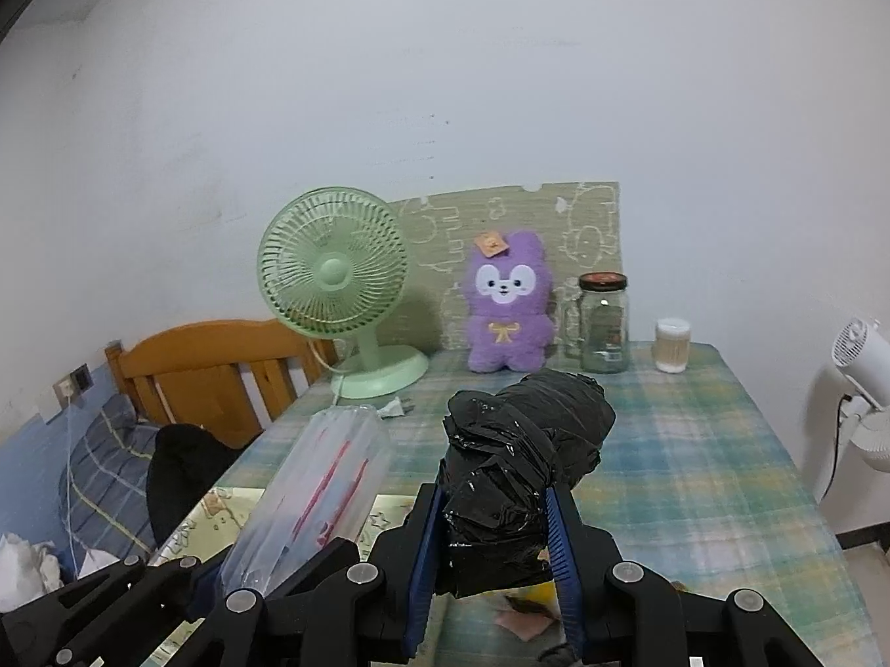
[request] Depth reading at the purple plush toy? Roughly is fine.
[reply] It's roughly 59 centimetres from the lens.
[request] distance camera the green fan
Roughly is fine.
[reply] I'd estimate 47 centimetres.
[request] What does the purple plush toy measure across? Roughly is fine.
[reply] Something like 12 centimetres.
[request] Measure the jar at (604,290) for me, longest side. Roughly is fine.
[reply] About 15 centimetres, I think.
